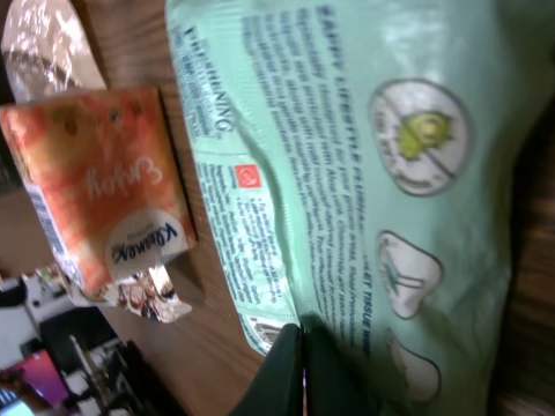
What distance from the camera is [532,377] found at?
6.9 cm

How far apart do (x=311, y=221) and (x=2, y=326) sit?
4.900m

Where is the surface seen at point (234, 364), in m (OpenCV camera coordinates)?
(-0.024, 0.088, 0.213)

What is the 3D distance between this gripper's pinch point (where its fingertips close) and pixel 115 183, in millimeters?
106

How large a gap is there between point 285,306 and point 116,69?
15.5 cm

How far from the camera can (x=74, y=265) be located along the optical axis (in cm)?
15.5

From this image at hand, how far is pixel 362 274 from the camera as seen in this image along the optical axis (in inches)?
2.53

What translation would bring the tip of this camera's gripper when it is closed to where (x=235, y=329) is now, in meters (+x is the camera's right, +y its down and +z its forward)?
(-0.029, 0.027, 0.096)

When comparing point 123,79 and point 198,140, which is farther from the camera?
point 123,79

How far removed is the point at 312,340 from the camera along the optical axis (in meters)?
0.081

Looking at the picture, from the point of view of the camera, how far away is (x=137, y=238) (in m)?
0.167

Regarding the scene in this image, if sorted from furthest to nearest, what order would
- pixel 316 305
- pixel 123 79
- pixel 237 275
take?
1. pixel 123 79
2. pixel 237 275
3. pixel 316 305

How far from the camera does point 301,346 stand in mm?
83

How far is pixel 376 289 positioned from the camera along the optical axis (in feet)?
0.206

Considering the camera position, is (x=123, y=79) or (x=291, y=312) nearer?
(x=291, y=312)

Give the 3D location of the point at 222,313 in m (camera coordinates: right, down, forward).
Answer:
(-0.028, 0.054, 0.196)

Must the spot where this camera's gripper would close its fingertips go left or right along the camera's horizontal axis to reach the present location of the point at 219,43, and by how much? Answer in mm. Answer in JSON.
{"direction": "left", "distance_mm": 18}

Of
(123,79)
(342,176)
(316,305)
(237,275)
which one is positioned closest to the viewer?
(342,176)

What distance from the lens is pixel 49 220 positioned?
148mm

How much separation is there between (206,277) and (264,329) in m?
0.095

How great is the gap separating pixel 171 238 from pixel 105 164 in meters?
0.044

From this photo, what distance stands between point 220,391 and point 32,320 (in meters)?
4.606

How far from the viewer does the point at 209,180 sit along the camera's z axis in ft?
0.289

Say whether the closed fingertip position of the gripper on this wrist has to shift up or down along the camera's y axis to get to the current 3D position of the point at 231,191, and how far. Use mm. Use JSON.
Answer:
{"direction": "up", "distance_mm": 38}

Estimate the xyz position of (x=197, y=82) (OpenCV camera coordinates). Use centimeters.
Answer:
(-1.5, -2.4, 7.4)

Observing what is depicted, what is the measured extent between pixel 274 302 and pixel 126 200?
0.312 feet

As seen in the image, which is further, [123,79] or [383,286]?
[123,79]
